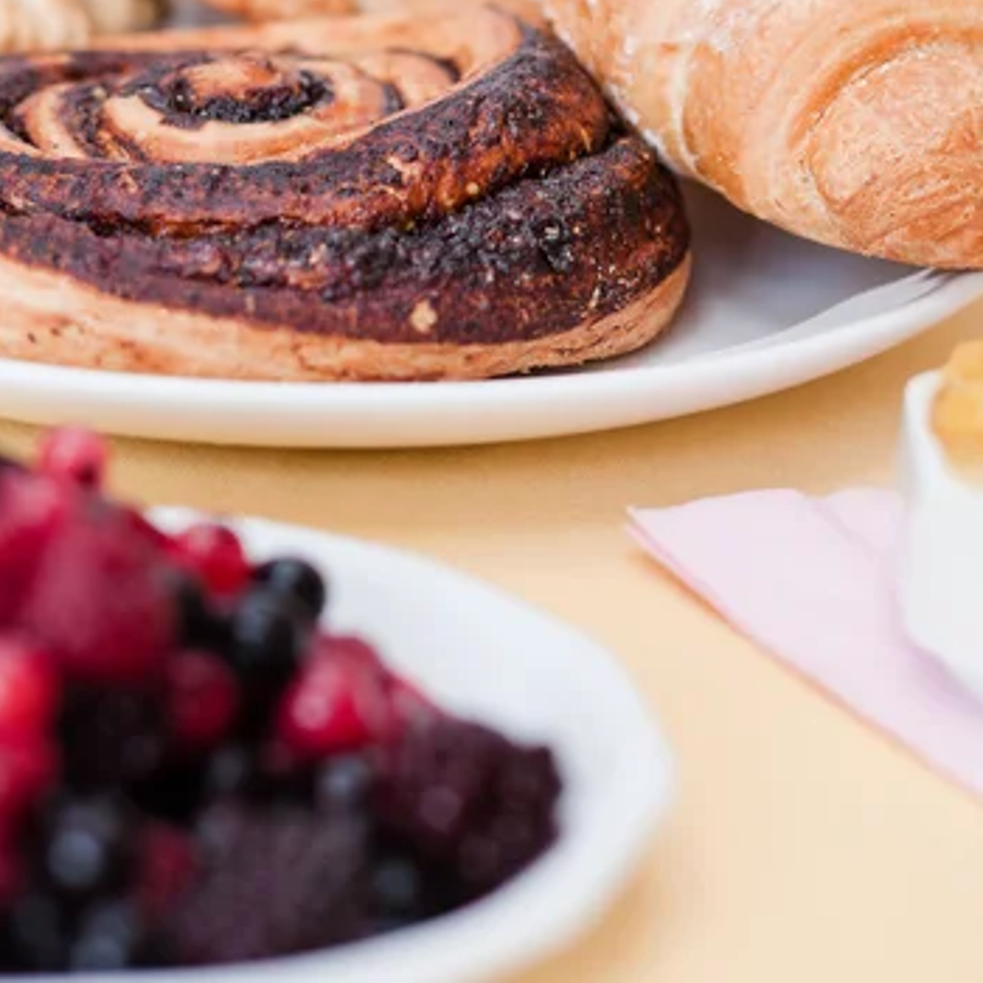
<question>How far into the scene is the blackberry at [271, 886], counting from the camera?
[A] 38.8 centimeters [B] 60.0 centimeters</question>
<answer>[A]</answer>
<question>Looking at the picture, what's the actual width of the blackberry at [271, 886]?
[A] 12.4 centimeters [B] 6.5 centimeters [C] 1.8 centimeters [D] 3.4 centimeters</question>
<answer>[C]</answer>
